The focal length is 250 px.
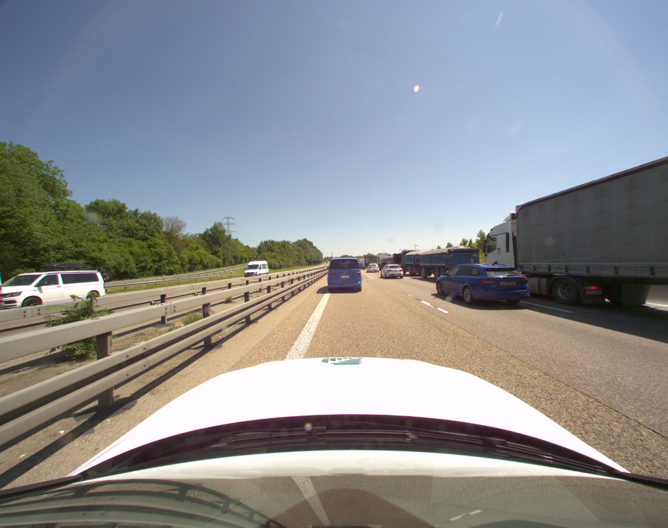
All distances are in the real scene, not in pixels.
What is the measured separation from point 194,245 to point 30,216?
166 ft

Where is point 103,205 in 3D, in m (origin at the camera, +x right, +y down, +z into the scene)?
(-43.19, -10.32, 45.91)

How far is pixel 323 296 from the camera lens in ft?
39.3

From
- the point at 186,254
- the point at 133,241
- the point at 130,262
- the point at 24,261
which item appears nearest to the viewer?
the point at 24,261

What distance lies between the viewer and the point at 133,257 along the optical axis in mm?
45043

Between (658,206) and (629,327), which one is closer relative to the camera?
(629,327)

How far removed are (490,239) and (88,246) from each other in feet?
160

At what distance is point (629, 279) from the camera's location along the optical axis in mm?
7080

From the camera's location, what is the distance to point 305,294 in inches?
508

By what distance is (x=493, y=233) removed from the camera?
13.0m

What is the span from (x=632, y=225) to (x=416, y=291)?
812 cm

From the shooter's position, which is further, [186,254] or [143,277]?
[186,254]

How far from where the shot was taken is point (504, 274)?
7976 millimetres

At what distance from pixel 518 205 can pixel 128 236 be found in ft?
212

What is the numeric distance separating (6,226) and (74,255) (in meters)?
13.9

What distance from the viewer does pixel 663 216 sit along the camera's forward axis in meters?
5.99

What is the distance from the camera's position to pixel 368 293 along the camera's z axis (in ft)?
42.0

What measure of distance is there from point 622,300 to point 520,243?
3790mm

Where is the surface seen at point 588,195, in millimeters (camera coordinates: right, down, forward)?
(7809, -2065, 7825)

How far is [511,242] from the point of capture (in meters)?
11.5

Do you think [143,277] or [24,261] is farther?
[143,277]

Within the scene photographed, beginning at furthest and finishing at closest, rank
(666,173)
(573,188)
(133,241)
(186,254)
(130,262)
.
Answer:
(186,254) → (133,241) → (130,262) → (573,188) → (666,173)

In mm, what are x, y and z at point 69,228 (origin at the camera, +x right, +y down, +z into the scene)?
(-36326, -4577, 33748)
